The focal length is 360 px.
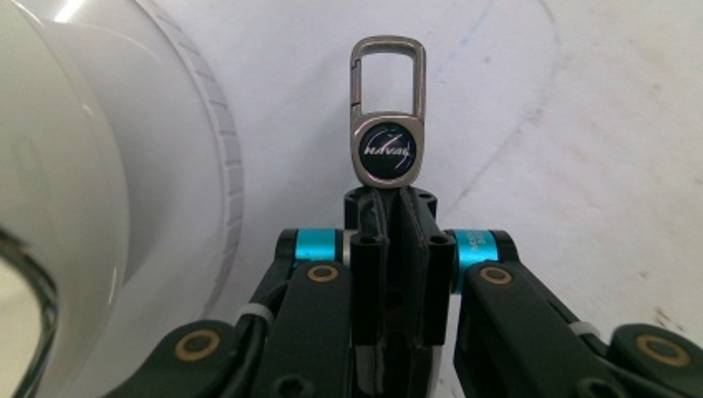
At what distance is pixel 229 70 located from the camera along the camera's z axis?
0.13m

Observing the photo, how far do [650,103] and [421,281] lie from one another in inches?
4.97

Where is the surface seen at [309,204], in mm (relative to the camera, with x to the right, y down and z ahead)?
(-16, 2, 134)

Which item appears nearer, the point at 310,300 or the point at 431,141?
the point at 310,300

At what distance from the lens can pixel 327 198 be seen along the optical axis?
13.4 centimetres

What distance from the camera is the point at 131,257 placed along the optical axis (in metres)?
0.12

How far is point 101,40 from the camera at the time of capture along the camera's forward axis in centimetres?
11.0

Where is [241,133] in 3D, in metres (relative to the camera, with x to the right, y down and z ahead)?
(-0.040, -0.024, 0.129)

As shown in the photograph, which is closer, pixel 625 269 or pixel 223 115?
pixel 223 115

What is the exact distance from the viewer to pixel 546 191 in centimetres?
13.7

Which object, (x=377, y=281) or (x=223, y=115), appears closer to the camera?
(x=377, y=281)

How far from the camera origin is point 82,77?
4.36 inches

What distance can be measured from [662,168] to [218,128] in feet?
0.55

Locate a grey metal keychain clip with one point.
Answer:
(390, 116)

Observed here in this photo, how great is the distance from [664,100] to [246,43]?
0.513ft

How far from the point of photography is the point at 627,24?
0.430 feet

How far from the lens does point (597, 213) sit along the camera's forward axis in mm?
140

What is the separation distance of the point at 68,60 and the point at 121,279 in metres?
0.07
